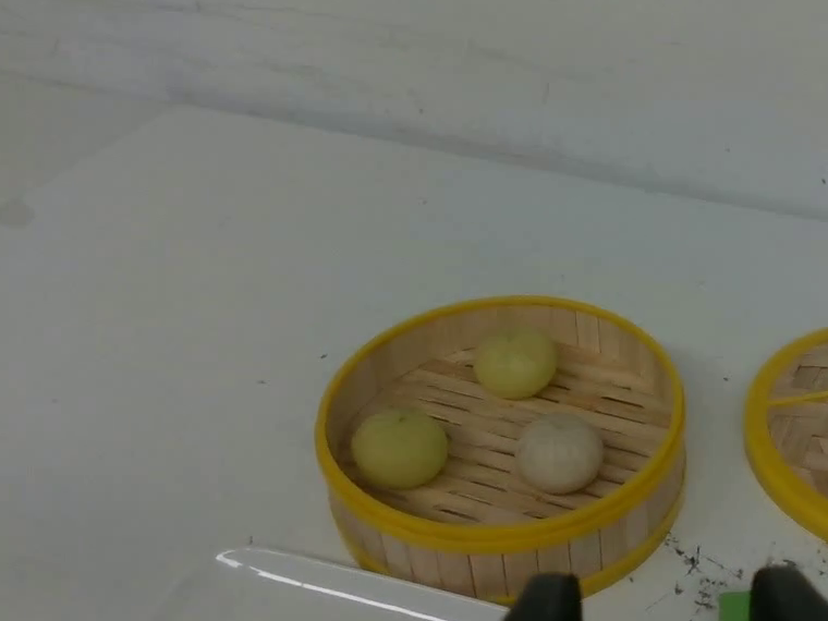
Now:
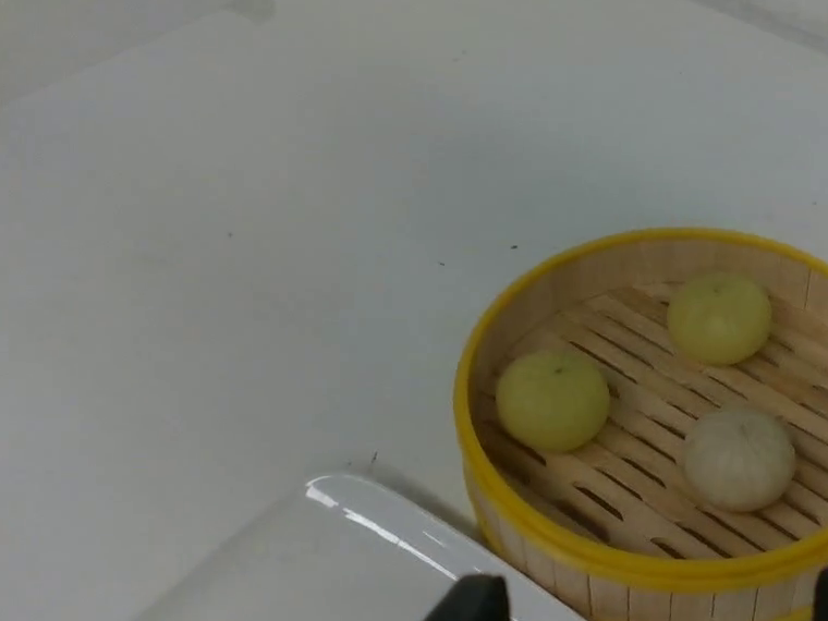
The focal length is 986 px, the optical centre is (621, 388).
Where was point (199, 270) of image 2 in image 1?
[30, 433]
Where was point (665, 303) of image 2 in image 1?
[468, 365]
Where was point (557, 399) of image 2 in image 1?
[406, 441]
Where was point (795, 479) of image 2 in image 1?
[605, 461]
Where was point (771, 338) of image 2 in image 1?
[559, 371]
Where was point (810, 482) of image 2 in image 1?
[616, 461]
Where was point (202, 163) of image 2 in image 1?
[2, 347]
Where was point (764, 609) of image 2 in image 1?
[607, 551]
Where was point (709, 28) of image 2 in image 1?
[440, 164]
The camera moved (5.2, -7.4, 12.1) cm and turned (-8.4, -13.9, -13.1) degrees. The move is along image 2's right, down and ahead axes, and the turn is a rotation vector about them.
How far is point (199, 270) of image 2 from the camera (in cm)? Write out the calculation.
Match in image 1: (30, 433)
Lens distortion: small
Without the rotation = (30, 433) rotated by (8.4, 13.9, 13.1) degrees = (332, 194)
Parallax in x = 332 - 199 = 133 px
Pixels from centre = 332 - 621 = -289 px
Depth = (focal length × move right - pixels from centre × move ahead) / parallax = (986 × 5.2 - (-289) × 12.1) / 133 = (5127.2 - (-3496.9)) / 133 = 8624.1 / 133 = 64.8 cm
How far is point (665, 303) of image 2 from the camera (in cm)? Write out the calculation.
Match in image 1: (468, 365)
Lens distortion: small
Without the rotation = (468, 365) rotated by (8.4, 13.9, 13.1) degrees = (732, 213)
Parallax in y = 213 - 303 = -90 px
Pixels from centre = 213 - 388 = -175 px
Depth = (focal length × move down - pixels from centre × move ahead) / parallax = (986 × (-7.4) - (-175) × 12.1) / (-90) = (-7296.4 - (-2117.5)) / (-90) = -5178.9 / (-90) = 57.5 cm
